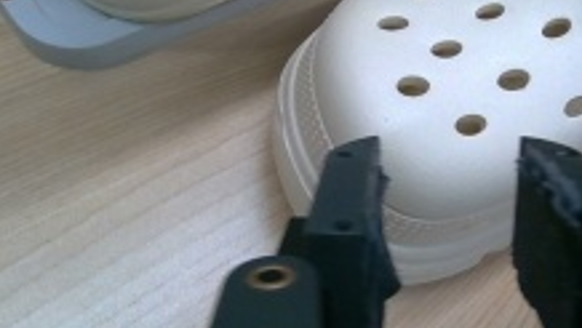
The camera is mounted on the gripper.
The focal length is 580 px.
the point at (x=145, y=12) camera depth: 21 centimeters
camera depth of the point at (x=113, y=148): 21 centimeters
est. distance the point at (x=289, y=110) to the point at (x=38, y=230): 9 centimeters
